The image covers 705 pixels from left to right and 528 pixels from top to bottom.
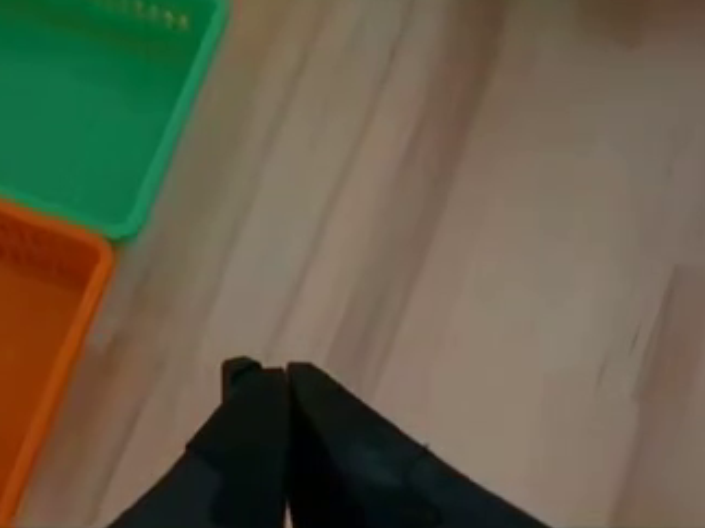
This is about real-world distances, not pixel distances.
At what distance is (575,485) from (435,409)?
0.068 m

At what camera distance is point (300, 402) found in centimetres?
9.0

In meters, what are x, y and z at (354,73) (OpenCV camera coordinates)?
(-0.001, -0.094, 0.354)

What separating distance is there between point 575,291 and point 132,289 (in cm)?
20.3

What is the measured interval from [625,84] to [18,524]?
13.96 inches

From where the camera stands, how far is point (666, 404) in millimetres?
343

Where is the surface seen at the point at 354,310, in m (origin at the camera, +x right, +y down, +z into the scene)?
(0.000, 0.021, 0.323)

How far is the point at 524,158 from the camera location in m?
0.361

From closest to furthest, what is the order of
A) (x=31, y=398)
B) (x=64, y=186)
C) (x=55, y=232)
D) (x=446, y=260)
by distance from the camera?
(x=55, y=232) → (x=31, y=398) → (x=64, y=186) → (x=446, y=260)

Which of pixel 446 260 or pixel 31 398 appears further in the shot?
pixel 446 260

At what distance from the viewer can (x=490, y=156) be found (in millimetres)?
358

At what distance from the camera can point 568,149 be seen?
36.7 cm

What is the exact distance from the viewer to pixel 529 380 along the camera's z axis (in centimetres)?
33.2

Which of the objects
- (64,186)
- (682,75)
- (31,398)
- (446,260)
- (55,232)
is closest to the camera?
(55,232)

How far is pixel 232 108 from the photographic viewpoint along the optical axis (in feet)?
1.101

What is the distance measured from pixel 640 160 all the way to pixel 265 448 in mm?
341

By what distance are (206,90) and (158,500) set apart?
0.977ft

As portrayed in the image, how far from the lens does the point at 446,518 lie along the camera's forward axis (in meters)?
0.064

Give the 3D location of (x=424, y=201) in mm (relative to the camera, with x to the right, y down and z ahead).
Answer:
(32, -29, 344)

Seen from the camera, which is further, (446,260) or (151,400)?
(446,260)

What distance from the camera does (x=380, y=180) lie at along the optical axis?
1.122 feet
